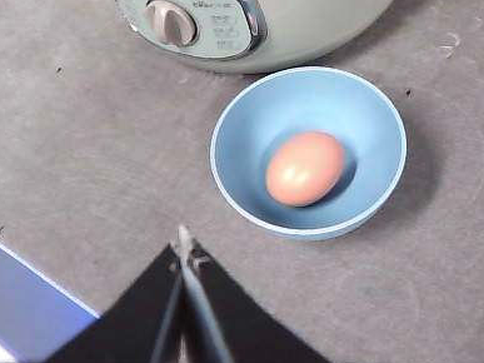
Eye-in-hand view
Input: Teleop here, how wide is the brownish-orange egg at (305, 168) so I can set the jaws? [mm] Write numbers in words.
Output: forty-three millimetres
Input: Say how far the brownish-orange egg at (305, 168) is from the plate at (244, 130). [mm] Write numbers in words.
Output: fifty-two millimetres
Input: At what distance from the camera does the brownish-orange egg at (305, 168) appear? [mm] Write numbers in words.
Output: three hundred sixty-three millimetres
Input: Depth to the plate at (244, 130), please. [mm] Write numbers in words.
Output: three hundred ninety-one millimetres
